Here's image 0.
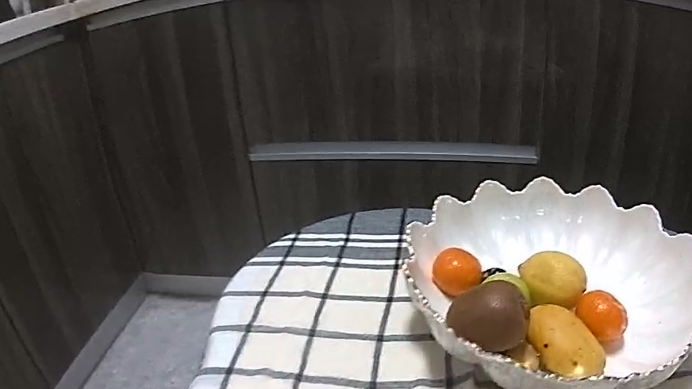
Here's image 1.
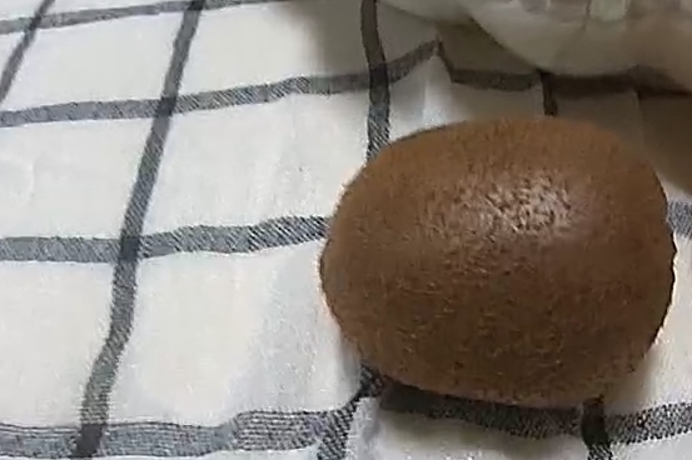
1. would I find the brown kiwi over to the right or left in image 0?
right
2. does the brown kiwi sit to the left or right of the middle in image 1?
right
